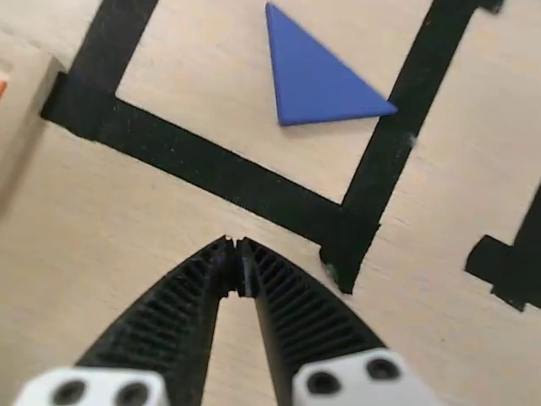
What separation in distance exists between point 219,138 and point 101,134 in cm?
4.5

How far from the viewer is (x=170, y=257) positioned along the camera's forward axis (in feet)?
0.50

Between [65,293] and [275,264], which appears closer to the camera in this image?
[275,264]

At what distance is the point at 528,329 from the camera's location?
171 millimetres

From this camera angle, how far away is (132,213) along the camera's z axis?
0.15 m

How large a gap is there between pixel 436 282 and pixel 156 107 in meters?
0.14

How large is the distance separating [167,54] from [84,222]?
7.3cm

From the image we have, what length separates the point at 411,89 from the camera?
162mm

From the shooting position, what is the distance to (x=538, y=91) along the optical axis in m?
0.17

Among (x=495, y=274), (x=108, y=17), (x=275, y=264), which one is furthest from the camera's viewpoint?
(x=495, y=274)

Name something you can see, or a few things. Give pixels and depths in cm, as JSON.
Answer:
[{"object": "dark blue triangle", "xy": [317, 80], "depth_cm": 14.9}, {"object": "large black tape square", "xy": [211, 173], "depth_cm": 15.4}]

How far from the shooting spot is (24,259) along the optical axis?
148 mm

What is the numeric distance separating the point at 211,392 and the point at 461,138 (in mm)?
149

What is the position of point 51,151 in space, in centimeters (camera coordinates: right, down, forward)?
(-8.2, -1.8, 14.7)

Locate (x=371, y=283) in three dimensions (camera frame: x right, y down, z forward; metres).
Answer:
(0.045, 0.036, 0.163)

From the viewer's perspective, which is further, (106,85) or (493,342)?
(493,342)

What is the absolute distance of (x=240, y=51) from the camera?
0.504ft

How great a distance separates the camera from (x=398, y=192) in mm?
163
